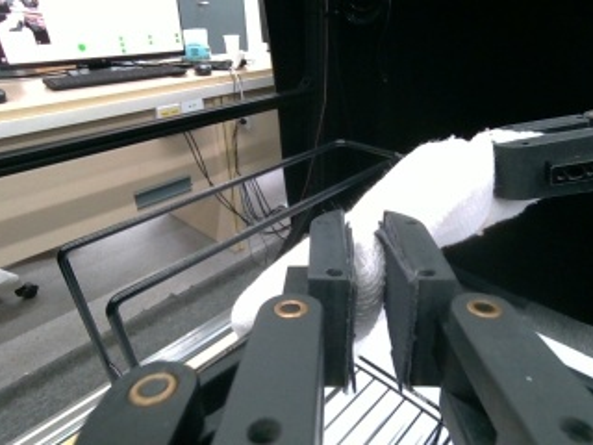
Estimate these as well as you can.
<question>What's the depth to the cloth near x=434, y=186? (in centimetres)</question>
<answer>13.2 centimetres</answer>
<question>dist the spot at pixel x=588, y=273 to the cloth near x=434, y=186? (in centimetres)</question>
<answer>125.9 centimetres</answer>
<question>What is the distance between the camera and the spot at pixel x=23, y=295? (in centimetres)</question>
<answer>155.0 centimetres</answer>
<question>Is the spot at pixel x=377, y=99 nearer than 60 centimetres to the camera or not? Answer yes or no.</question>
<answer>No</answer>
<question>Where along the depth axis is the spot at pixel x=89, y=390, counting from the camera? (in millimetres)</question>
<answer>1200 millimetres</answer>
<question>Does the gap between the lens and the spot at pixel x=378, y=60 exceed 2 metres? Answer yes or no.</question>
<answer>No</answer>
